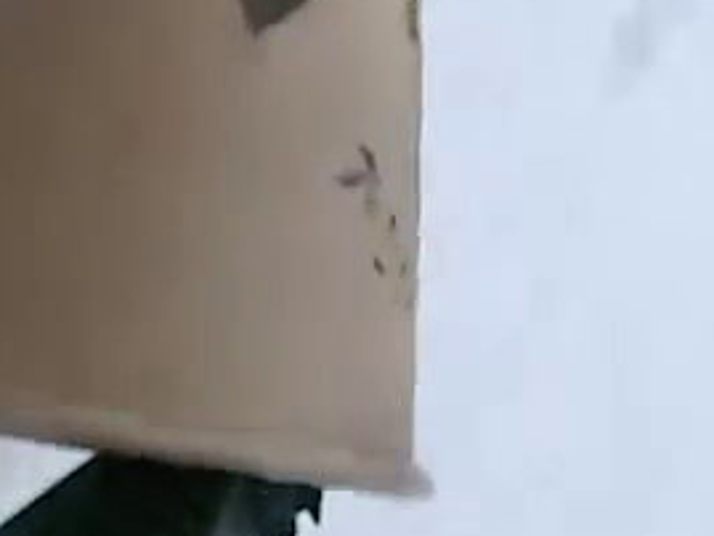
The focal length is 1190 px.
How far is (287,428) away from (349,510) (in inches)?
4.42

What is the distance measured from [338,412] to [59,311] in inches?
1.04

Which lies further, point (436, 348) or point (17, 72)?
point (436, 348)

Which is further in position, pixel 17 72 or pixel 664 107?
pixel 664 107

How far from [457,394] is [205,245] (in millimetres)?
129

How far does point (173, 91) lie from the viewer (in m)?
0.103

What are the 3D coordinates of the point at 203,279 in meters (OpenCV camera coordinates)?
(-0.013, 0.001, 0.101)

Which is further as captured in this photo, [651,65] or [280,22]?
[651,65]

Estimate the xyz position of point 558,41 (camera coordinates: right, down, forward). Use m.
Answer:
(0.039, -0.044, 0.228)

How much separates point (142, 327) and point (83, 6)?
0.029 meters

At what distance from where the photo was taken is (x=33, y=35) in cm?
10.3

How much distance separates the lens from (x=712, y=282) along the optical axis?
0.268 metres

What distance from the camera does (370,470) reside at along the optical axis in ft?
0.363

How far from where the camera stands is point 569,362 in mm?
242

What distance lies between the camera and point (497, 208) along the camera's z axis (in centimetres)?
22.4

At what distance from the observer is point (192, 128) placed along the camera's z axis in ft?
0.338

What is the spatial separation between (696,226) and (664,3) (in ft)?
0.164

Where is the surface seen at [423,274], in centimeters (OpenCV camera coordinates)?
(1.2, 0.1, 21.5)

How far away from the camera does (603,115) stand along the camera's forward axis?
0.238 m

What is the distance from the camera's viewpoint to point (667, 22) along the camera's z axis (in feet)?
0.807

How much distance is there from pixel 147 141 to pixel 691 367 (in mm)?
192
